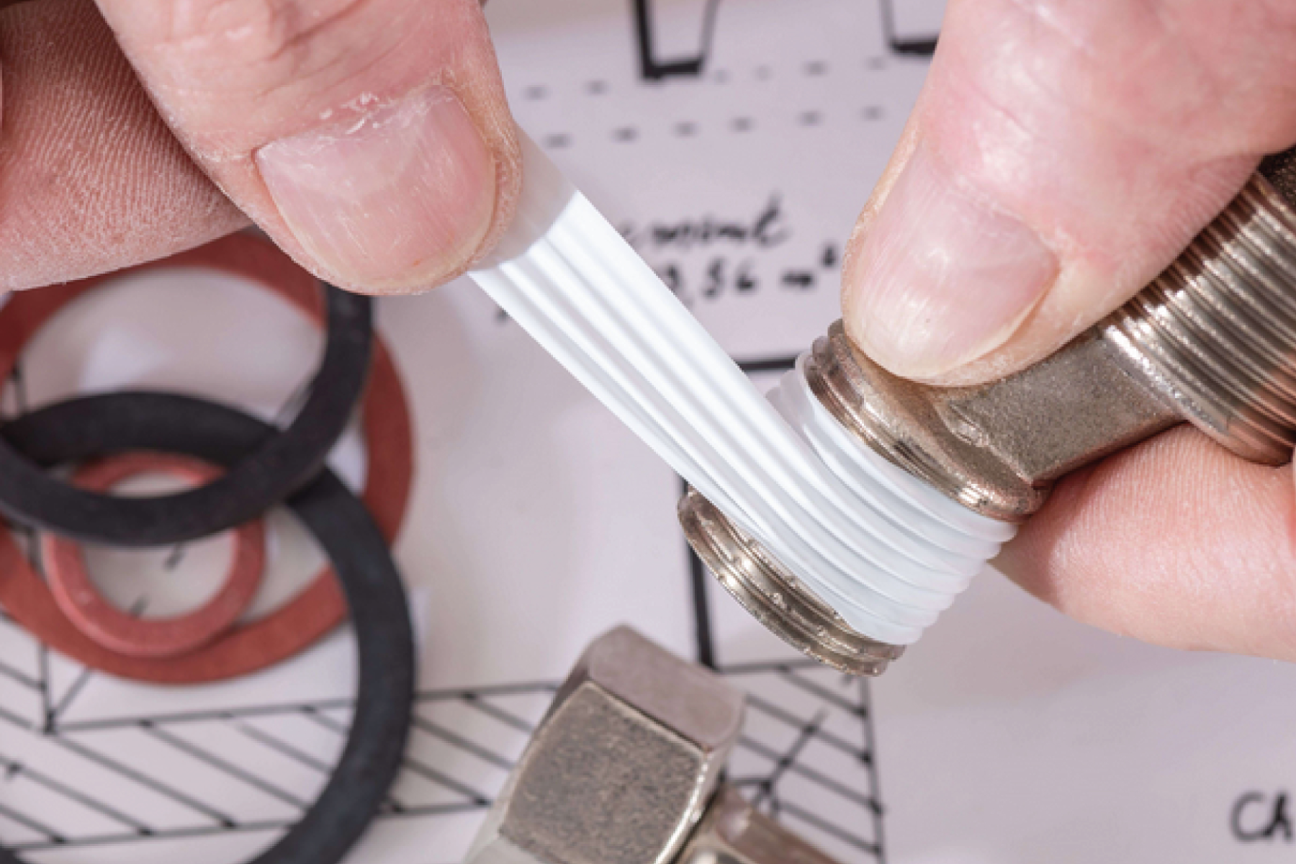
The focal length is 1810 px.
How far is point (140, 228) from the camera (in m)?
0.127
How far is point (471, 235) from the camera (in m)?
0.111
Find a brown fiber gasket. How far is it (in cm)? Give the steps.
Pixel: (123, 622)
Edges: (43, 534), (245, 606)
Apparent size = √((245 − 43)² + (606 − 534)²) = 214 px
True size ≈ 1.8 cm
Distance = focal length × true size / apparent size = 1810 × 1.8 / 214 = 15.2 cm
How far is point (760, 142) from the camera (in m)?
0.166
